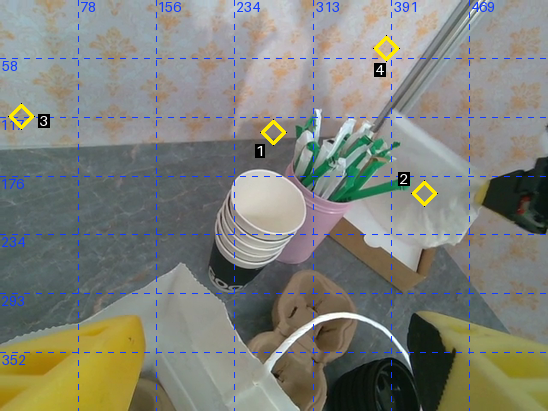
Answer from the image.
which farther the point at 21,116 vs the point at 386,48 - The point at 386,48
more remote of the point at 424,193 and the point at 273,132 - The point at 273,132
